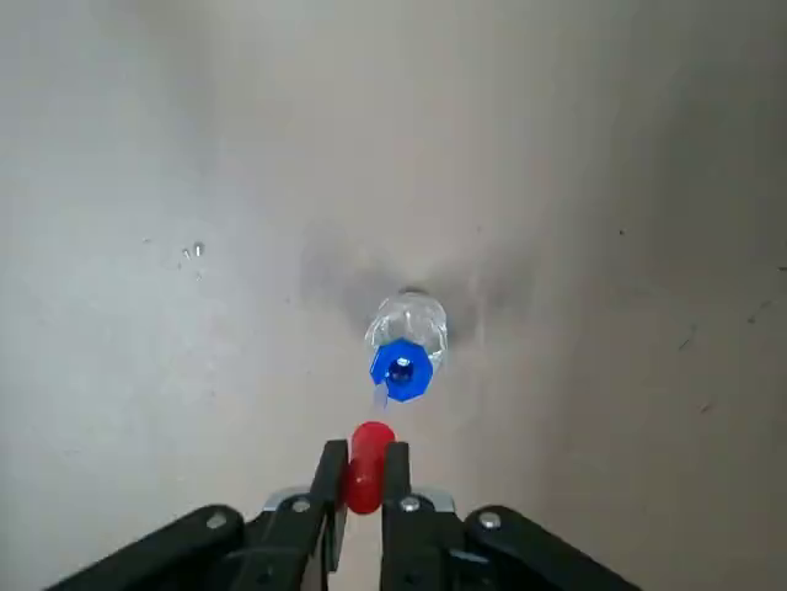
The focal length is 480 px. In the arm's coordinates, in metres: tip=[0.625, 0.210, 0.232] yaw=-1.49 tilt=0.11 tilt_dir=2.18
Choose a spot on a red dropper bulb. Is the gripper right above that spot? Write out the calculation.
Red dropper bulb: pixel (368, 461)
Going straight down, the gripper lands at: (369, 464)
Error right in the picture ≈ 0.002 m
Error up in the picture ≈ 0.007 m
Picture right, in the arm's axes = (cos(yaw), sin(yaw)) = (cos(-1.49), sin(-1.49)) = (0.081, -0.997)
Picture up, in the arm's axes = (-sin(yaw), cos(yaw)) = (0.997, 0.081)
Move = error right · picture right + error up · picture up = 0.002 · (0.081, -0.997) + 0.007 · (0.997, 0.081) = (0.007, -0.001) m
Target = tip + move = (0.625, 0.210) + (0.007, -0.001) = (0.632, 0.209) m
Length of the move = √(0.007² + (-0.001)²) = 0.007 m
Lined up (within 0.02 m)? 0.007 < 0.02, so yes
